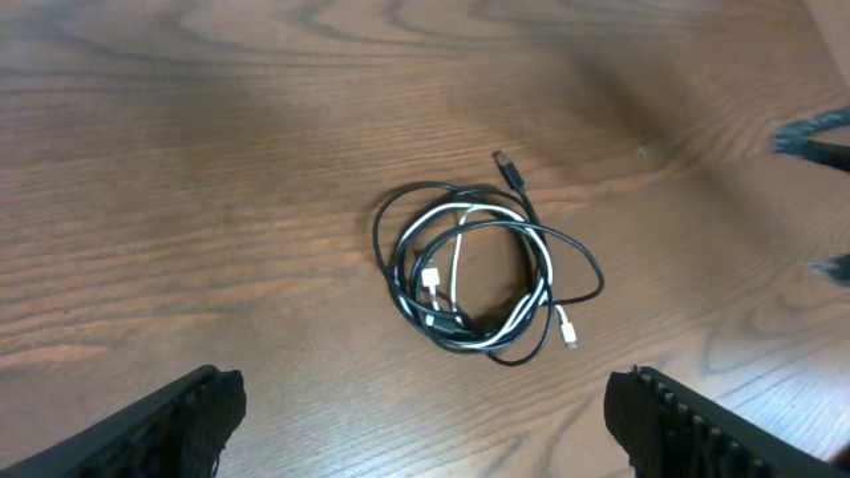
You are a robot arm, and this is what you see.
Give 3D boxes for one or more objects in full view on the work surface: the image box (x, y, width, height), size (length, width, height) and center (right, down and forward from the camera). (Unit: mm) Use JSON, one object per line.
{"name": "black cable", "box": [372, 151, 232, 215], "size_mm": [191, 183, 38], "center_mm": [54, 14, 391]}

